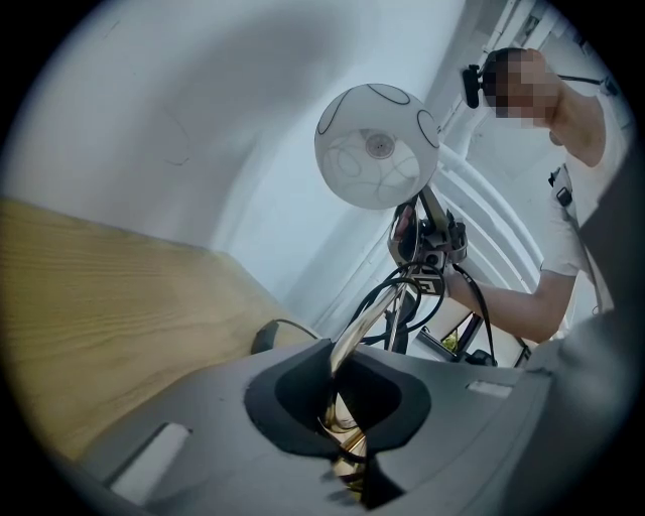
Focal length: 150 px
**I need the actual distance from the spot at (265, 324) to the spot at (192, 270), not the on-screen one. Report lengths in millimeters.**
Somewhere around 154 millimeters.

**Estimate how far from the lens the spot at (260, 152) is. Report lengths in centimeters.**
25.5 centimeters.

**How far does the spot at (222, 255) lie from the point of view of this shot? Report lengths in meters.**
Depth: 0.323 meters.

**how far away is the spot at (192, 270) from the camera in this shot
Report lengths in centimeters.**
Roughly 21.0 centimeters from the viewpoint.

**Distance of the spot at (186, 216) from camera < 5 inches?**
No.

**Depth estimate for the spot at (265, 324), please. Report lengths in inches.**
Depth: 9.4 inches.

